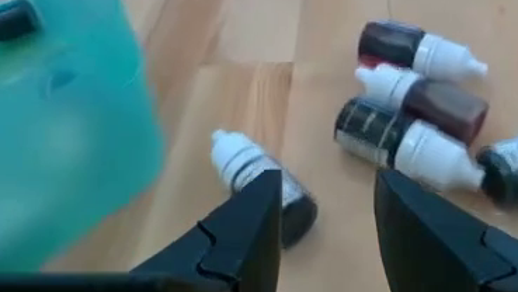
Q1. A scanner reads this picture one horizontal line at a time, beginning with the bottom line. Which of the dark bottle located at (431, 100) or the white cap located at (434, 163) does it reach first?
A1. the white cap

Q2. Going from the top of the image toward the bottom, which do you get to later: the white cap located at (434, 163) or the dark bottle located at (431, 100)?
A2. the white cap

